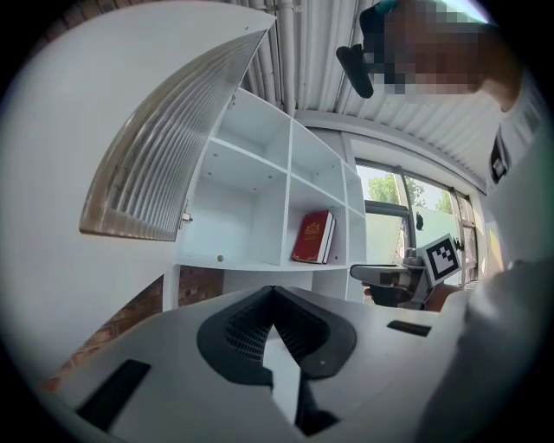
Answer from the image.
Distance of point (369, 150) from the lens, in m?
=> About 1.343 m.
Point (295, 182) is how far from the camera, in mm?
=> Roughly 488 mm.
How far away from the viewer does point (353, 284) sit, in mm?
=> Somewhere near 757 mm.
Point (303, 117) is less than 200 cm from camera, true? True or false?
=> True.
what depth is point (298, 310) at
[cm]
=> It's about 7.5 cm away.
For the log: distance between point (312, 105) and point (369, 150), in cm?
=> Around 89.7 cm, point to point.
